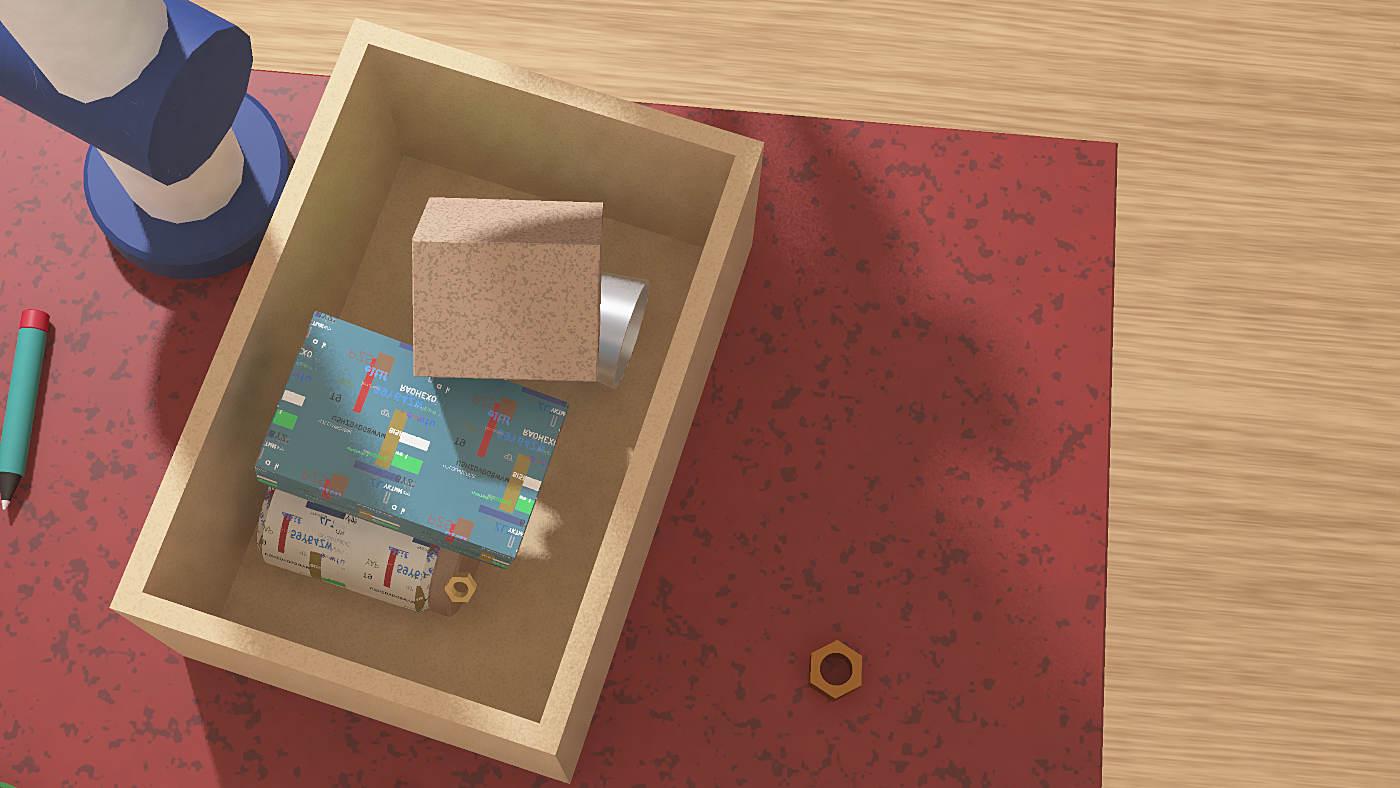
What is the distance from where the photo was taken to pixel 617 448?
4.169ft

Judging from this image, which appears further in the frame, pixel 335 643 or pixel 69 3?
pixel 335 643

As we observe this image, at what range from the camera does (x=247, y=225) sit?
1277 mm

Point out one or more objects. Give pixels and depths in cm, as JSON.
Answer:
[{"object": "box", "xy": [507, 289], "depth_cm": 106.4}]

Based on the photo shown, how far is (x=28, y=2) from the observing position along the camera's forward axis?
3.194 feet

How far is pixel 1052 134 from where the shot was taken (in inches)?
92.26

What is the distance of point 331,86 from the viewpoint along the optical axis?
3.802 feet

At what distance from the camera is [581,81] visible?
235.3cm

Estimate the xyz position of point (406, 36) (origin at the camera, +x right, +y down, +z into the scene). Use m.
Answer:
(-0.177, -0.216, 1.169)

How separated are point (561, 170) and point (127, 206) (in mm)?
290

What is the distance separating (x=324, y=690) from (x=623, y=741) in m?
0.198

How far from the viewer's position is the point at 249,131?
129.6cm

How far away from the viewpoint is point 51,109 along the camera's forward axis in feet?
3.654

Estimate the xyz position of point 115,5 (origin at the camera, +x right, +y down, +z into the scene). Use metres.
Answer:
(-0.308, -0.205, 1.018)

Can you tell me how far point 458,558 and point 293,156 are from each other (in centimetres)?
33.5

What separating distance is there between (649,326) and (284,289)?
0.842 feet

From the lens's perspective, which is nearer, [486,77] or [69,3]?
[69,3]

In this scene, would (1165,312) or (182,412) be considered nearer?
(182,412)
